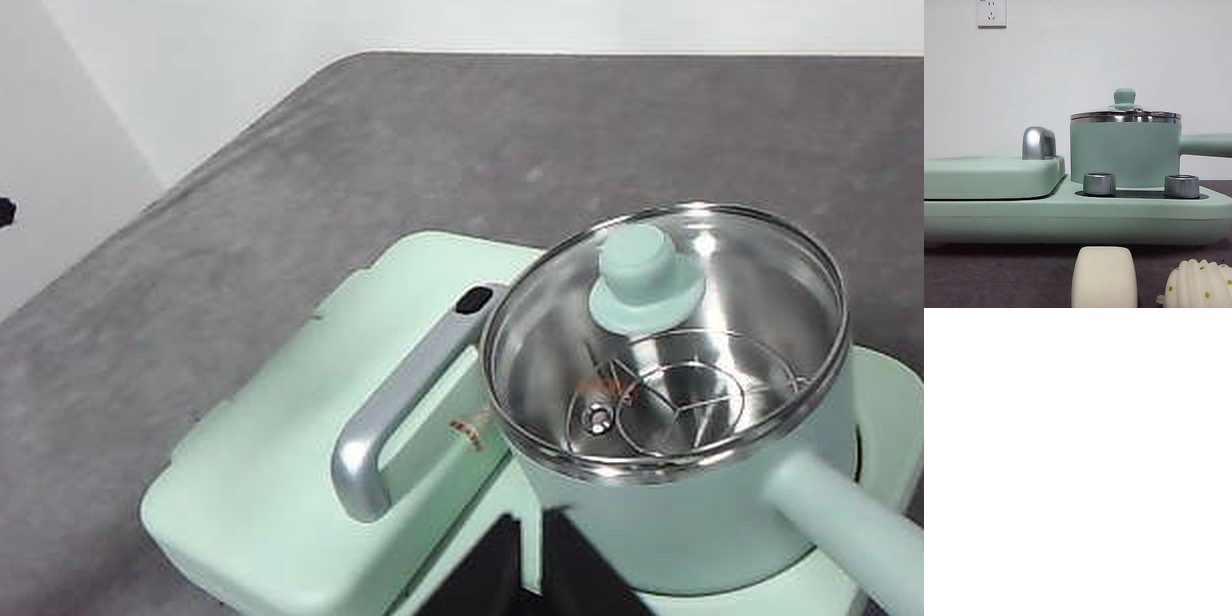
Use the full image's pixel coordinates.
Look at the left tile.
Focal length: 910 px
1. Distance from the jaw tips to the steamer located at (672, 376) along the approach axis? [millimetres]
Approx. 250 millimeters.
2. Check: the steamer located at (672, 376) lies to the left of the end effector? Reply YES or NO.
NO.
